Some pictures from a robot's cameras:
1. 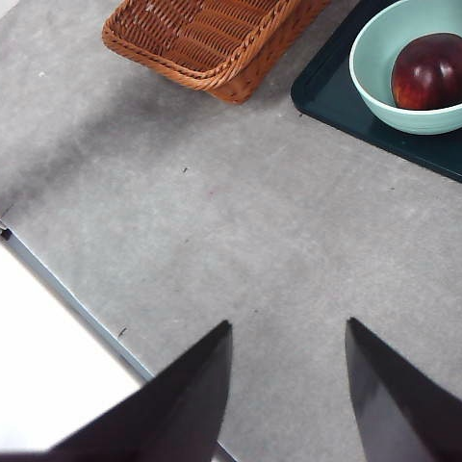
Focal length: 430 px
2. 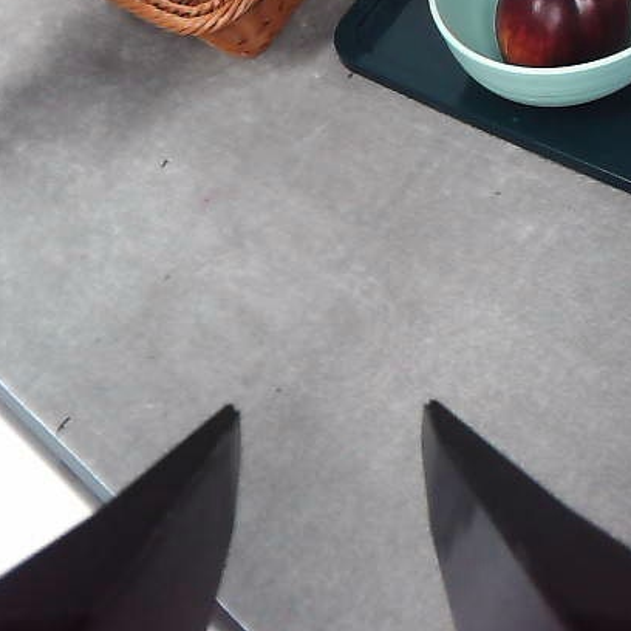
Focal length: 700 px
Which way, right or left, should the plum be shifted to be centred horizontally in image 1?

Left

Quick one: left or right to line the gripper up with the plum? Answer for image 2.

Right

